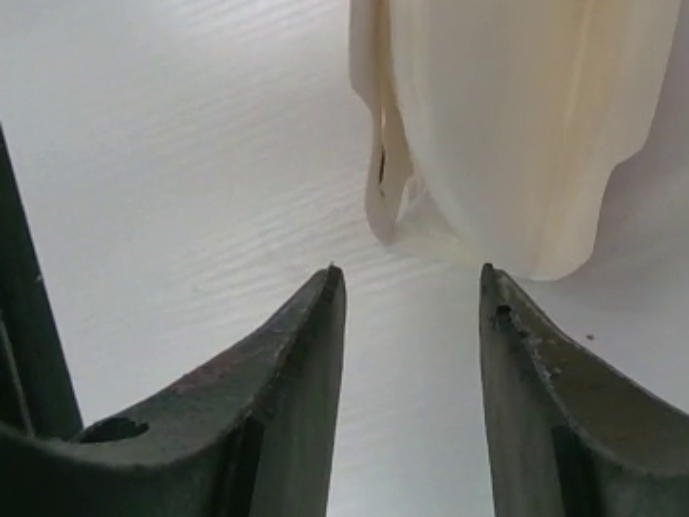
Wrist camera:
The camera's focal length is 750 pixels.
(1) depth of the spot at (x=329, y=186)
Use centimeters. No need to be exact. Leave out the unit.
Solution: 26
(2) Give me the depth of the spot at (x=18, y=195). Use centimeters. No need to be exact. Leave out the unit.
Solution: 28
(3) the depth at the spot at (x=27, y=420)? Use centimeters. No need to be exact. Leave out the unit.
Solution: 28
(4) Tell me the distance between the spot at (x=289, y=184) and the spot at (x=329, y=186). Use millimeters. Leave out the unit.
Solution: 14
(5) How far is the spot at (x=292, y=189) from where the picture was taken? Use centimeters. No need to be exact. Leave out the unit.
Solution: 26
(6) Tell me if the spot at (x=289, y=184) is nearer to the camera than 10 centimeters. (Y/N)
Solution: N
